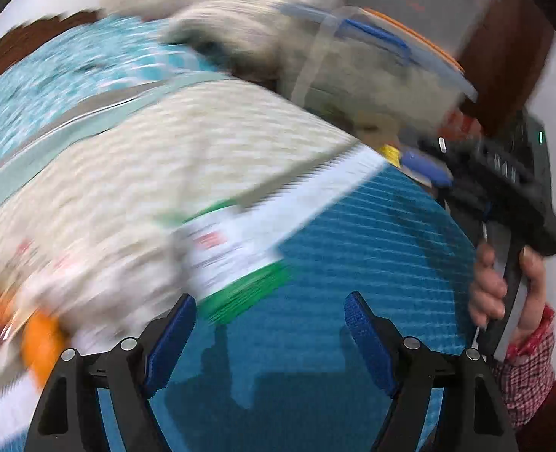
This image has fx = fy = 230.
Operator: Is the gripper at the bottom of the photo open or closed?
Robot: Open
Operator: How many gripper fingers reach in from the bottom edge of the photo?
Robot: Two
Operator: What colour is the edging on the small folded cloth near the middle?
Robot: Green
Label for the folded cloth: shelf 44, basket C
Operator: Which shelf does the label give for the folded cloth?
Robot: Shelf 44
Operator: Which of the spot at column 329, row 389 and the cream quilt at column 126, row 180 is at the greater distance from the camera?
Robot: cream quilt at column 126, row 180
